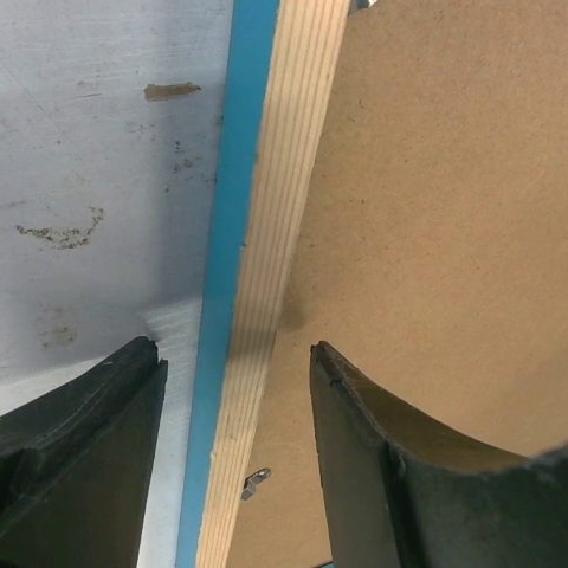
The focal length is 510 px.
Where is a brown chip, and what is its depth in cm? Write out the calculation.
Pixel: (172, 90)
Edges: (145, 93), (195, 91)
Apparent span = √((195 − 145)² + (93 − 91)²) = 50 px
Actual span ≈ 1.1 cm
Distance = focal length × actual span ÷ apparent span = 510 × 1.1 ÷ 50 = 11.2 cm
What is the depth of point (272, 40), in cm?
10.1
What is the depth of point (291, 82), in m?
0.107
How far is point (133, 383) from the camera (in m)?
0.113
